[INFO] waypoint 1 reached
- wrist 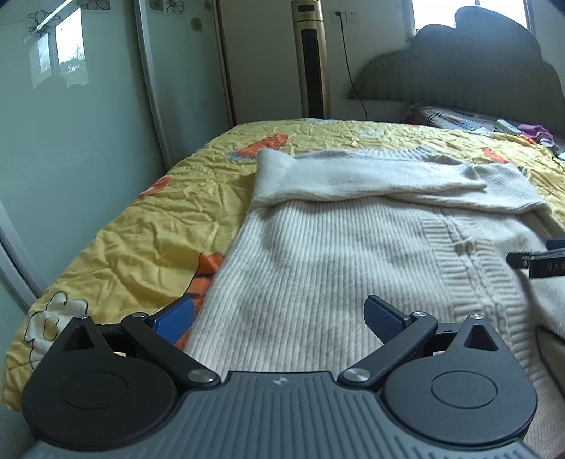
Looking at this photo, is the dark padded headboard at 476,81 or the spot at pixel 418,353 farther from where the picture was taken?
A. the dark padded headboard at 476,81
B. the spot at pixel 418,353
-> A
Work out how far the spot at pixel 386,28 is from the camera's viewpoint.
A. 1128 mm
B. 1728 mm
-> A
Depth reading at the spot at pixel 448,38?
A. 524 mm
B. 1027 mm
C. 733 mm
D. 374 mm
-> B
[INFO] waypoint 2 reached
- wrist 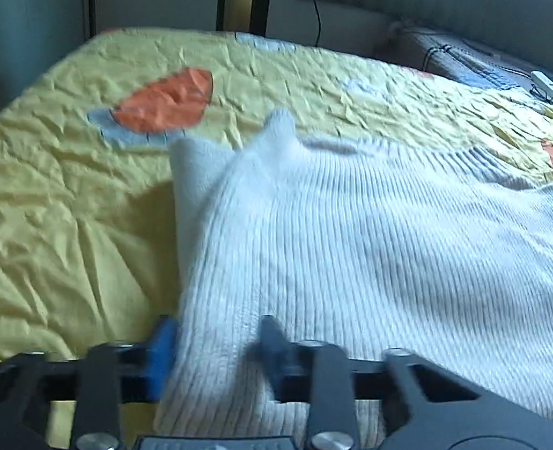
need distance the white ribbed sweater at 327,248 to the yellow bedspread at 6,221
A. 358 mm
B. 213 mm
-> B
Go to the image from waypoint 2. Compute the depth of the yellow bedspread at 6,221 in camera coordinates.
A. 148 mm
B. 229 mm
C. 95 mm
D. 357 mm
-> B
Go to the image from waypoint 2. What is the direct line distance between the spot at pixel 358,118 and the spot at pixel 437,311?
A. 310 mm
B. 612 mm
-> A
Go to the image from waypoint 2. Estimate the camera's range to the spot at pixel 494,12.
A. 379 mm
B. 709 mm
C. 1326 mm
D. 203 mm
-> C
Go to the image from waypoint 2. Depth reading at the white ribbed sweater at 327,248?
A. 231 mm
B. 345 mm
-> A
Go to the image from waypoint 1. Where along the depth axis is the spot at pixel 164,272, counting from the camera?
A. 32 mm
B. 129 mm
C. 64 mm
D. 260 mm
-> D
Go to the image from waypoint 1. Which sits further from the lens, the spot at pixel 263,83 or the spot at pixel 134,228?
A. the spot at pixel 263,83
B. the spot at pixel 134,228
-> A
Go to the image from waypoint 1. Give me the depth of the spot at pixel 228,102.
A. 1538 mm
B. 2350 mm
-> A
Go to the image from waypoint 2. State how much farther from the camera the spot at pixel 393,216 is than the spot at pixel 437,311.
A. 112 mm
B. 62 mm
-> B
